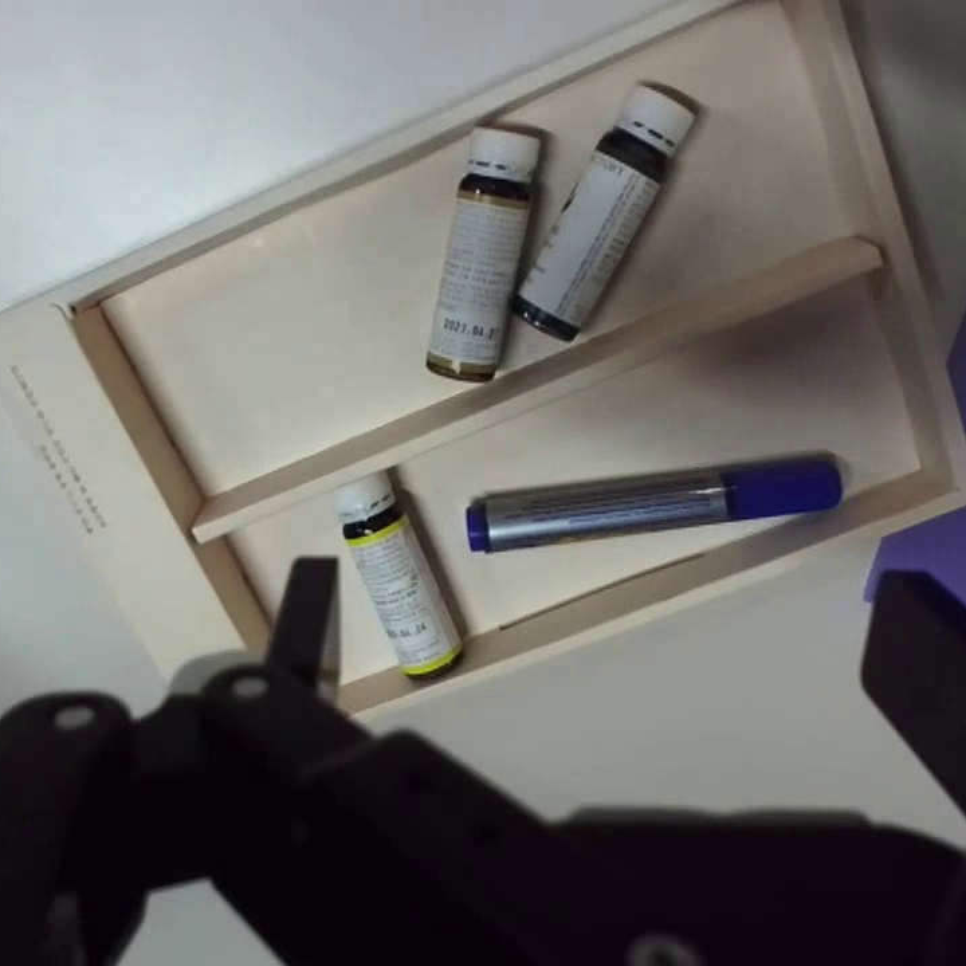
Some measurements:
What gripper opening do I need for the small bottle at (405, 589)?
1. 0.9 inches
2. 0.2 inches
3. 0.5 inches
1.
How much does the small bottle at (405, 589) measure along its longest side?
1. 5.3 inches
2. 2.9 inches
2.
From where this photo was taken, how far away is the small bottle at (405, 589)?
1. 13.5 inches
2. 6.8 inches
1.
